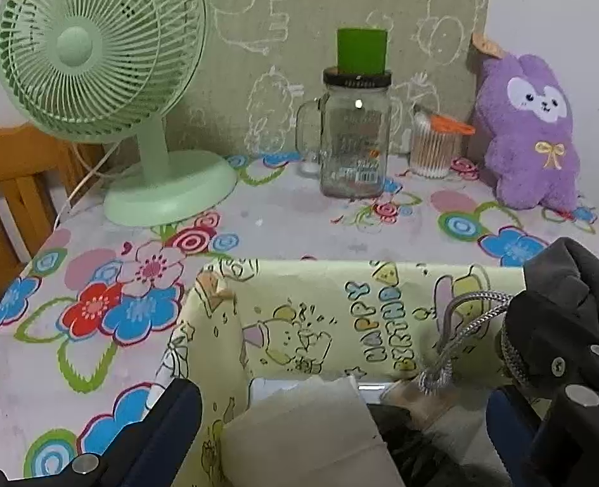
(1) Where along the depth axis is the point at [466, 182], counting from the camera? [cm]
Solution: 46.9 cm
(2) Is it the case that the point at [520, 32] lies farther from the camera than the point at [236, 255]?
Solution: yes
(3) Compared to the point at [290, 431], how much farther from the lens is the point at [64, 369]? [cm]
Solution: 10.3 cm
(4) Tell me how far into the scene the point at [423, 98] sits, measured from the camera. [cm]
Solution: 50.2 cm
(5) i need the depth for the point at [187, 342]
[cm]
Solution: 15.5 cm
(6) how far apart the point at [236, 255] and the point at [187, 342]
[cm]
Solution: 20.8 cm
(7) Q: distance between the point at [290, 431] and the point at [423, 98]? [cm]
Solution: 48.4 cm
